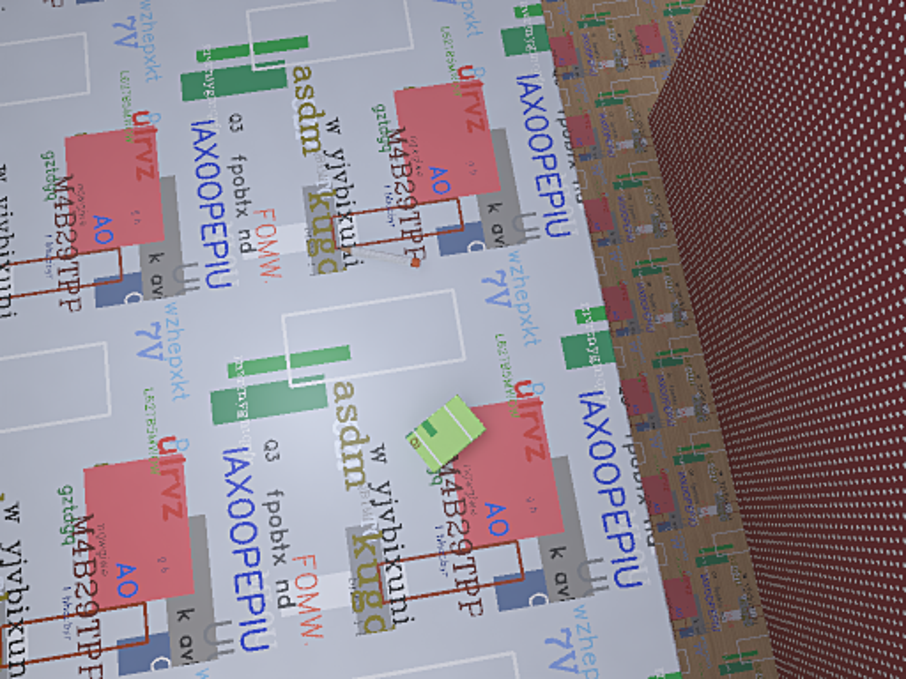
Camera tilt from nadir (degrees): 13
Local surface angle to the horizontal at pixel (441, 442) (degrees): 0
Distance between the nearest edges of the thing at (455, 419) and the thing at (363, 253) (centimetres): 14
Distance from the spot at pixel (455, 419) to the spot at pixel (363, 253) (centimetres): 19
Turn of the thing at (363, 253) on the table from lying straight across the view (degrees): 11
